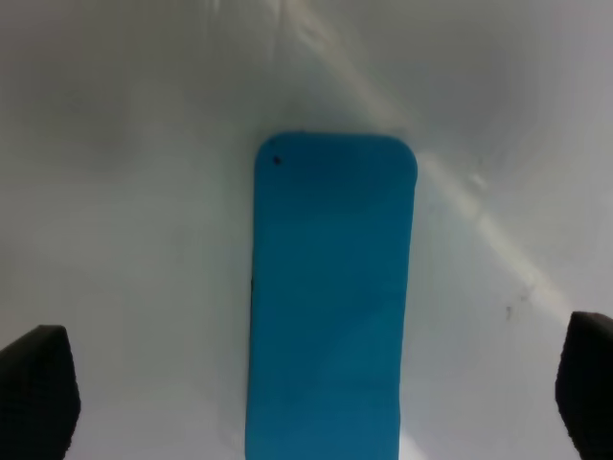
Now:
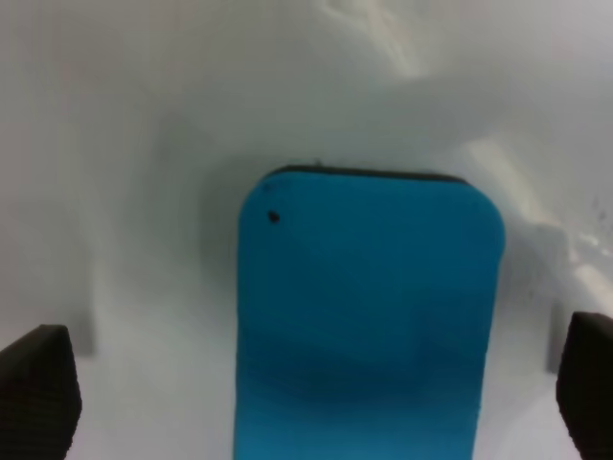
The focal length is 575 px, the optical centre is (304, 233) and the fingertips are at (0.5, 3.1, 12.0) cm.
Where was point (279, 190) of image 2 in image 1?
[279, 143]
